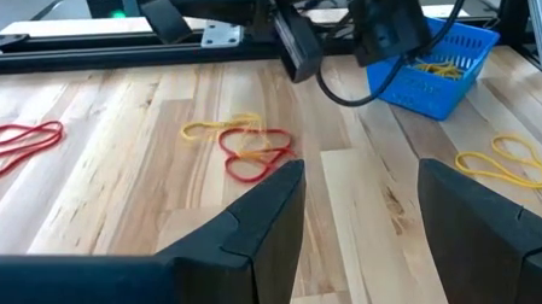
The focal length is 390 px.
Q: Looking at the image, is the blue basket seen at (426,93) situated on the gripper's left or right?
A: right
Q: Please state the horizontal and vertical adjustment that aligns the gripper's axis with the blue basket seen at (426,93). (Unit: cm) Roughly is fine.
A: right 9; down 7
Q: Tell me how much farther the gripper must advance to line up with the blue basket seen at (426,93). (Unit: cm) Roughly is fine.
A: 29
